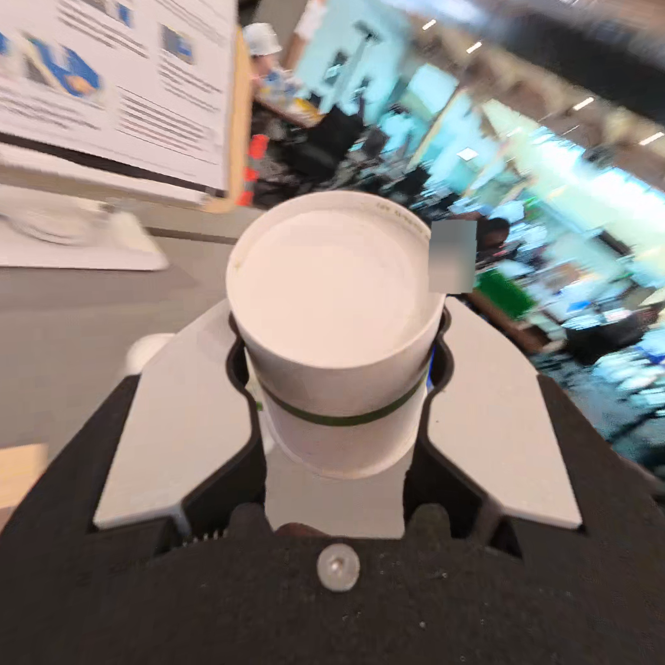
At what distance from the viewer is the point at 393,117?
190.37 inches

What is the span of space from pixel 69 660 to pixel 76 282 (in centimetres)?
45.5

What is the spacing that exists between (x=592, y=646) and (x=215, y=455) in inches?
2.45

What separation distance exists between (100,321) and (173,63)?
29.1cm

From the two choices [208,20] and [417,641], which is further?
[208,20]

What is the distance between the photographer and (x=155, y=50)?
0.36m

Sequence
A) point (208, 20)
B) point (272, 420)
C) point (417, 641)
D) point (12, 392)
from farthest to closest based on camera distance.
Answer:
point (208, 20) → point (12, 392) → point (272, 420) → point (417, 641)

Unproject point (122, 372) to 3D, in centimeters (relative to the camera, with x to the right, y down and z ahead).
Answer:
(-20.5, 3.9, 35.2)

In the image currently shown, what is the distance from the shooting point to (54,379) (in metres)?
0.31

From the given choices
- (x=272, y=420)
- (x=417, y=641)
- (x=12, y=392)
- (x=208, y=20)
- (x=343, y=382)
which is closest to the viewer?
(x=417, y=641)

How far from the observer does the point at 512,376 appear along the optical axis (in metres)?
0.09

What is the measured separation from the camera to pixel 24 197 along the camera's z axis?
18.04 inches

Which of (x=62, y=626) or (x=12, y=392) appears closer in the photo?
(x=62, y=626)

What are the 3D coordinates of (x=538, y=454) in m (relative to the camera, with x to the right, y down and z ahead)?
(0.041, 0.024, 0.068)

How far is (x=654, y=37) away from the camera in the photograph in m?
2.61

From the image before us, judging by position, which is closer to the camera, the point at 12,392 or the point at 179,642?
the point at 179,642

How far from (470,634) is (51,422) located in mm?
342

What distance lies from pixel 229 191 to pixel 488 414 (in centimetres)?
48.6

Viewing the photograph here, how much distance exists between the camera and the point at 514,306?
1.67 m

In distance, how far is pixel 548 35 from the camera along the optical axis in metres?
3.29

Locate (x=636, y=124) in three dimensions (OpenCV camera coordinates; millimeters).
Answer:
(3710, -2538, 4070)

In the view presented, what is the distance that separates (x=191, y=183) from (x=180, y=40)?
14.7 cm

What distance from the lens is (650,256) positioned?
13.897 feet
